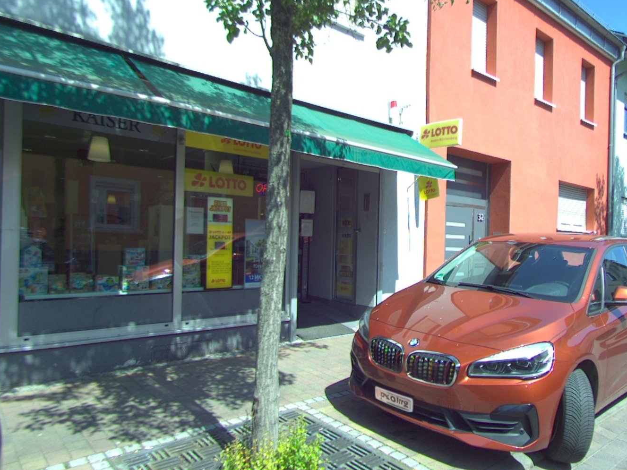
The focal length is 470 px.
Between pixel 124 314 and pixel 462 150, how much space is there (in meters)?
6.79

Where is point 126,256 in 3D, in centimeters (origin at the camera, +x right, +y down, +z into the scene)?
(-202, 23, 519)

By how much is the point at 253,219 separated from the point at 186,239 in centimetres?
102

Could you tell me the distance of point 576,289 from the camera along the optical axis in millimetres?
3755

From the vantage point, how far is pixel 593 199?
1288 cm

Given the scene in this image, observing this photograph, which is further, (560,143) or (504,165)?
(560,143)

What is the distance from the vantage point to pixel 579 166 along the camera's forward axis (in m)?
12.0

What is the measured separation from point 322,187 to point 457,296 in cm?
512

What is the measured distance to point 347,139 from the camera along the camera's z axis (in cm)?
574

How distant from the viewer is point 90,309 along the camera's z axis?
4.91 m

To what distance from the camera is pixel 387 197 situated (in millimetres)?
7750

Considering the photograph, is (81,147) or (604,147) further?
(604,147)

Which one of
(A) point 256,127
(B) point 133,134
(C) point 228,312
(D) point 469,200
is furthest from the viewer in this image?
(D) point 469,200

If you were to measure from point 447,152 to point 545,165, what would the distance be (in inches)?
146

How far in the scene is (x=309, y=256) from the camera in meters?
8.95

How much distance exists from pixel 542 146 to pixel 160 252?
901 centimetres

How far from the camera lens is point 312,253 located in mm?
8896

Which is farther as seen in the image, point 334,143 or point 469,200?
point 469,200

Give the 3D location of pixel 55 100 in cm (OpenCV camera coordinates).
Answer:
(-188, -95, 355)

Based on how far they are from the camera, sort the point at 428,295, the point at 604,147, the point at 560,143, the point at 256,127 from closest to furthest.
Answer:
the point at 428,295 < the point at 256,127 < the point at 560,143 < the point at 604,147

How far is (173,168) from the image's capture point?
1129 centimetres

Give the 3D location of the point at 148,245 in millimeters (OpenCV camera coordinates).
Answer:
(-2216, 145, 6433)

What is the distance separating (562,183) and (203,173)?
10023 millimetres
